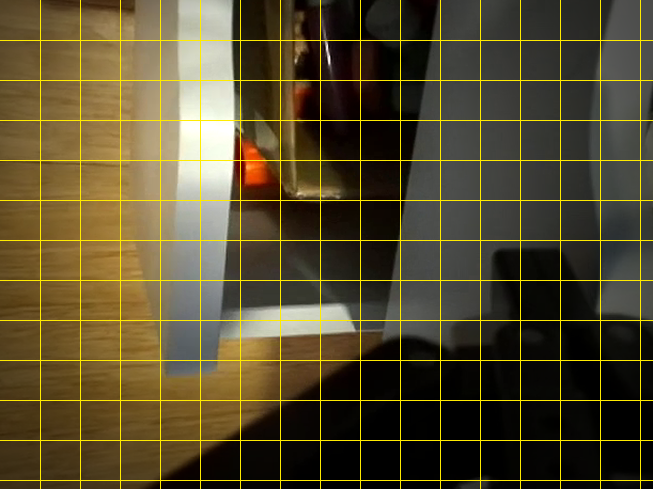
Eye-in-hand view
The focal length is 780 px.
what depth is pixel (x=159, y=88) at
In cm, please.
26.7
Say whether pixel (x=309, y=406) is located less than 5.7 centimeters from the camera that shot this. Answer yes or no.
No.
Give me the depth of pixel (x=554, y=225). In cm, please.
17.9
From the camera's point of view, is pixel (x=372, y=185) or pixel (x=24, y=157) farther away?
pixel (x=24, y=157)
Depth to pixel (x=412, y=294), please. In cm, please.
25.8
